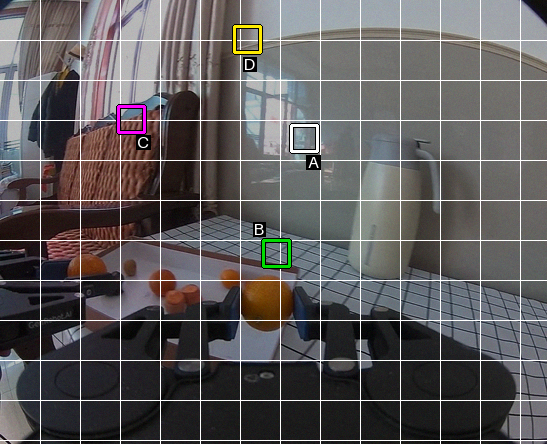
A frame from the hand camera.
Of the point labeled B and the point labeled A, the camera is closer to the point labeled B.
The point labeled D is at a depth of 0.675 m.
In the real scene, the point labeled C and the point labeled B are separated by 0.772 m, point to point.
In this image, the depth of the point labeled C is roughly 0.815 m.
